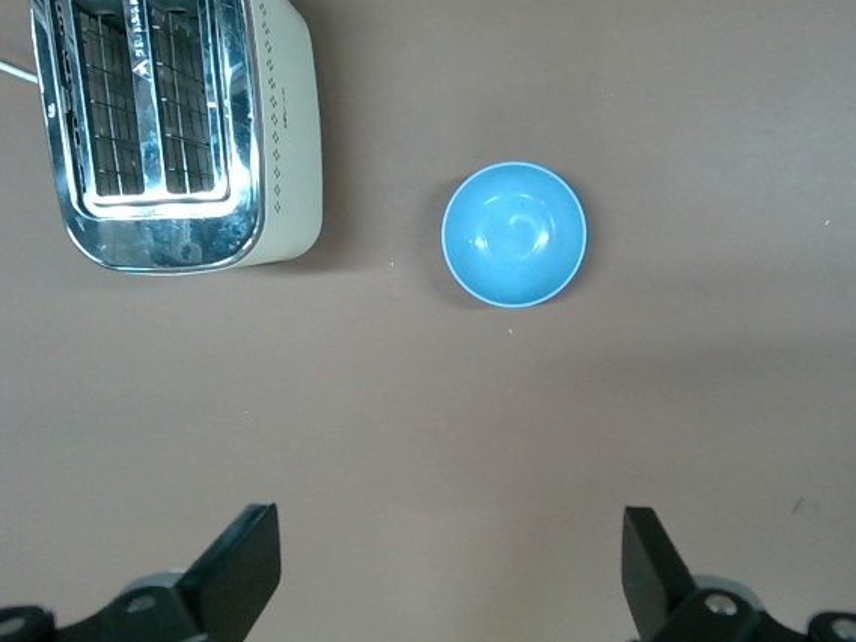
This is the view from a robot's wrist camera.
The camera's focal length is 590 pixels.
1. In standard image coordinates, is the x value of the toaster less than half the image width?
yes
2. If the robot was trying to centre the toaster, did its aim overshoot to the left?
no
